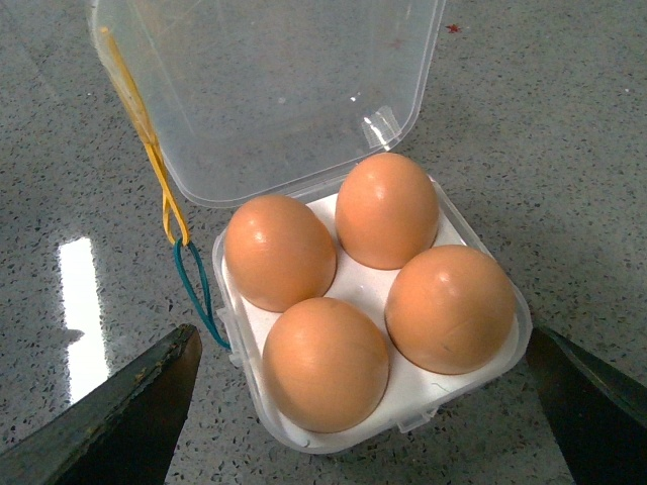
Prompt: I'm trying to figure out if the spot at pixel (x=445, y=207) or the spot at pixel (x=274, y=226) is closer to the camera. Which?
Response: the spot at pixel (x=274, y=226)

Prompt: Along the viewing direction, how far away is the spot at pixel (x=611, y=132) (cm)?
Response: 23.4 centimeters

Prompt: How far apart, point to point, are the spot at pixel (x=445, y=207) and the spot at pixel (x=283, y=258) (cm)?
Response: 7.2 centimeters

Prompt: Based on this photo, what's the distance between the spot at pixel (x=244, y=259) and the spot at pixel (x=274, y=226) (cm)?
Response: 1.5 centimeters

